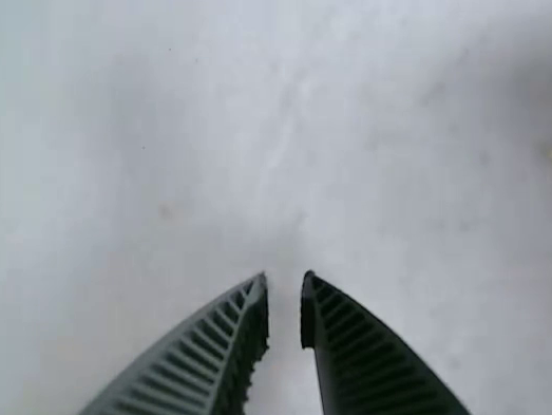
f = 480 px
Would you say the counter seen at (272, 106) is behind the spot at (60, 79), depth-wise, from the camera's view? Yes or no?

No.

